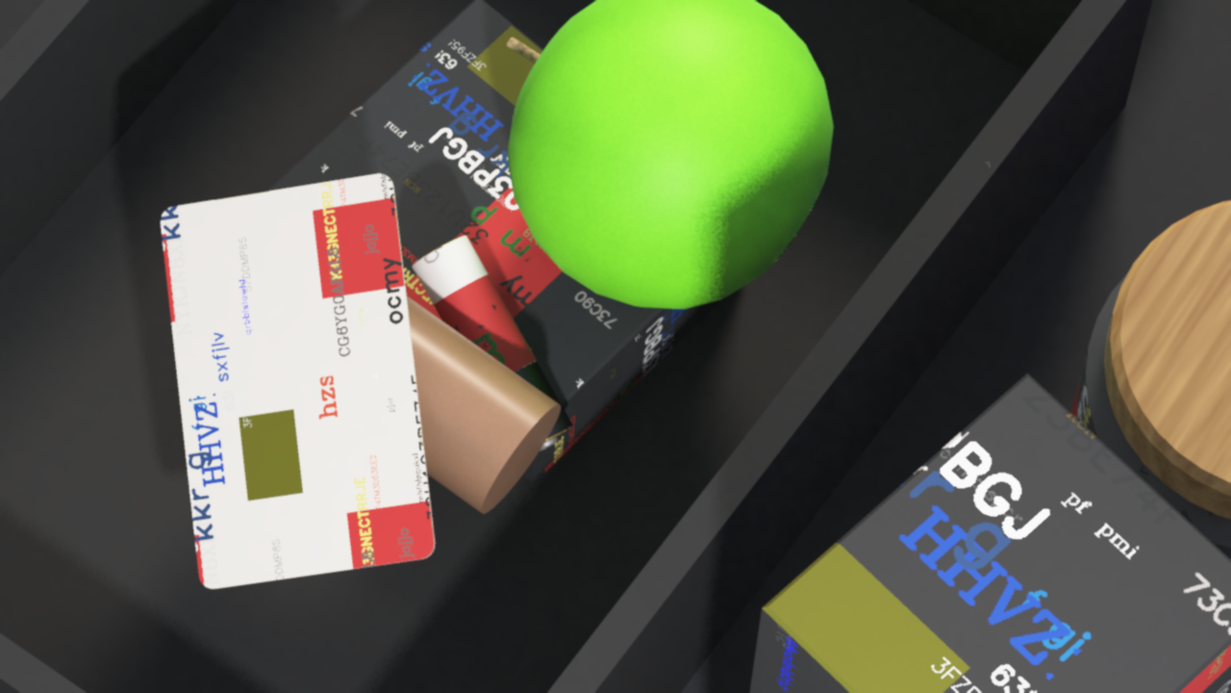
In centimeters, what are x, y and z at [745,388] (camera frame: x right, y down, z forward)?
(3.1, 1.0, 114.9)

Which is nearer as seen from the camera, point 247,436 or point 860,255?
point 247,436

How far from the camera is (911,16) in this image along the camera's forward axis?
1.195 meters

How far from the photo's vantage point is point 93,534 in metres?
1.127

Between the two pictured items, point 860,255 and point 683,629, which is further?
point 860,255

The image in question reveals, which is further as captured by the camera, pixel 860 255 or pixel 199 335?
pixel 860 255

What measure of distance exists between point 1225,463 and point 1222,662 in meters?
0.124

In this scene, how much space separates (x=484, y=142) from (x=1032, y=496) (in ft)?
0.837

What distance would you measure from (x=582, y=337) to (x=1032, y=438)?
0.210 m

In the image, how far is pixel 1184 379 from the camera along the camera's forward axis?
1.047 metres

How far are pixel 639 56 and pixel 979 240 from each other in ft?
0.342

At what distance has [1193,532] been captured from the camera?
923 mm

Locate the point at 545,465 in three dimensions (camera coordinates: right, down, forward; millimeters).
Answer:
(-16, 28, 1133)

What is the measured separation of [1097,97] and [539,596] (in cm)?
17.9

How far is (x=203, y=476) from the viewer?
42.29 inches

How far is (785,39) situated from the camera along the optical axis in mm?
1085

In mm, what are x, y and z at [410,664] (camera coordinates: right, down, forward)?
(-47, 73, 1115)

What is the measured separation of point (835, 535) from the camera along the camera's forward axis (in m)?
1.136

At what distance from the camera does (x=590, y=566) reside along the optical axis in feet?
3.699

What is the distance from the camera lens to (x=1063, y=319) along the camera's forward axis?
1163 mm

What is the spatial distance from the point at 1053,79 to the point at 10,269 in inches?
9.97
